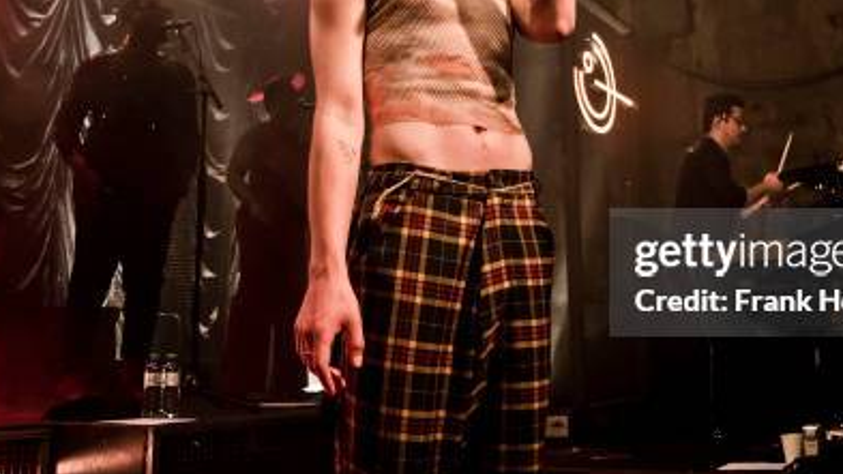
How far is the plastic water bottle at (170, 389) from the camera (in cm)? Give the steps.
Edge pixels: (170, 353), (170, 418)
Physical size ≈ 29.0 cm
Size in the image = 418 − 353 = 65 px
Focal length ≈ 900 px
Depth = focal length × physical size / size in the image = 900 × 29.0 / 65 = 401.5 cm
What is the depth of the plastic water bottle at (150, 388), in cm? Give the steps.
Edge pixels: (154, 351), (151, 418)
Physical size ≈ 29.7 cm
Size in the image = √((154 − 151)² + (418 − 351)²) = 67 px
Depth = focal length × physical size / size in the image = 900 × 29.7 / 67 = 399.0 cm
